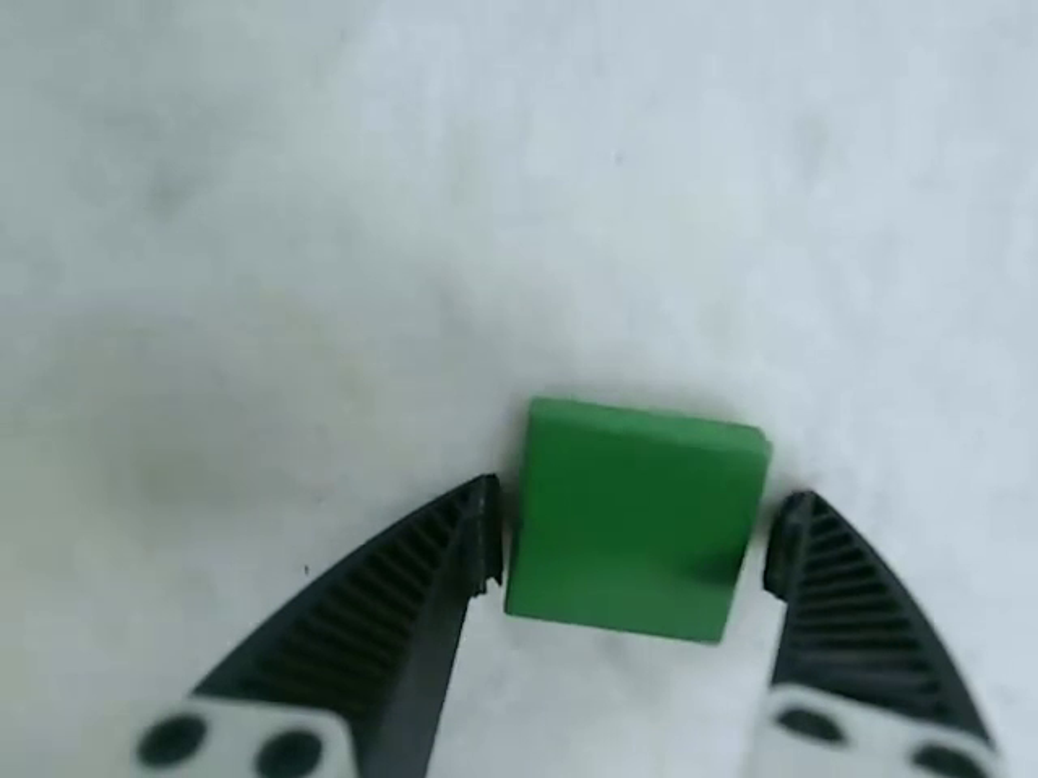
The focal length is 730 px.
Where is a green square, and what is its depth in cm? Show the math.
Pixel: (636, 519)
Opposite edges: (517, 503), (750, 537)
Size in pixels = sqrt((750 - 517)^2 + (537 - 503)^2) = 235 px
Actual size ≈ 3.6 cm
Depth = focal length * actual size / size in pixels = 730 * 3.6 / 235 = 11.2 cm
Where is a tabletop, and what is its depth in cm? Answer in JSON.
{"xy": [325, 195], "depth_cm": 10.7}
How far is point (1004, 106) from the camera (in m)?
0.101
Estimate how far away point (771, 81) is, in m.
0.098
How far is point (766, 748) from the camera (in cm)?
7.2
